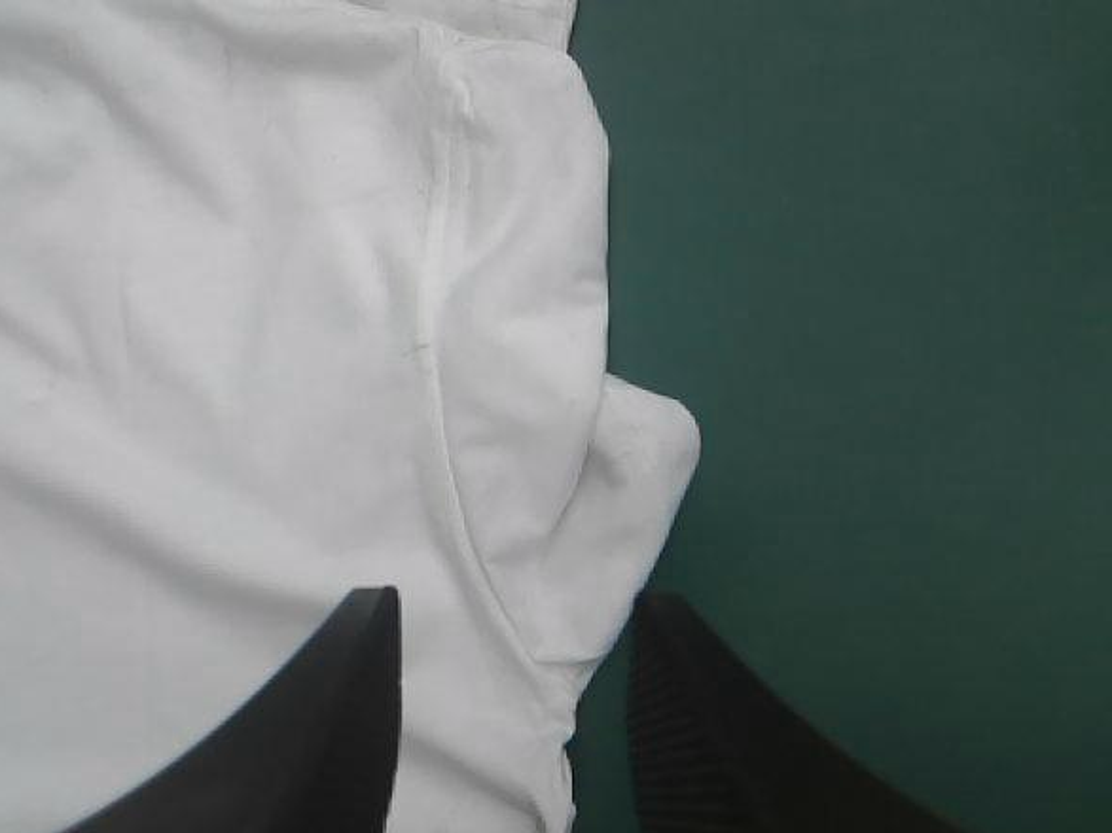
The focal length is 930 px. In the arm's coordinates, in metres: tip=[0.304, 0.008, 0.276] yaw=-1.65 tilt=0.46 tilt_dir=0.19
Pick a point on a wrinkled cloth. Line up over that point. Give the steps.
Wrinkled cloth: pixel (254, 264)
Where the gripper would land: (580, 551)
Offset right in the picture ≈ -0.116 m
Offset up in the picture ≈ 0.097 m
Picture right, in the arm's axes = (cos(yaw), sin(yaw)) = (cos(-1.65), sin(-1.65)) = (-0.079, -0.997)
Picture up, in the arm's axes = (-sin(yaw), cos(yaw)) = (0.997, -0.079)
Move = offset right * picture right + offset up * picture up = -0.116 * (-0.079, -0.997) + 0.097 * (0.997, -0.079) = (0.106, 0.108) m
Target = tip + move = (0.304, 0.008) + (0.106, 0.108) = (0.410, 0.116) m
Length of the move = sqrt(0.106^2 + 0.108^2) = 0.151 m
Lined up already (within 0.02 m)? 0.151 >= 0.02, so no
